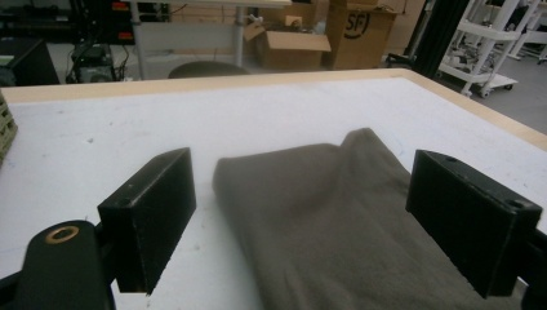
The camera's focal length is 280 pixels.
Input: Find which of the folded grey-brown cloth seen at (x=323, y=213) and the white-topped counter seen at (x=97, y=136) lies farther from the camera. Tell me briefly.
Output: The white-topped counter, it's more distant.
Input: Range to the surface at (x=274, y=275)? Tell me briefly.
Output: Close to 0.179 m.
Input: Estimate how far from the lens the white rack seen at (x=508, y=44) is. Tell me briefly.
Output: Roughly 2.288 m.
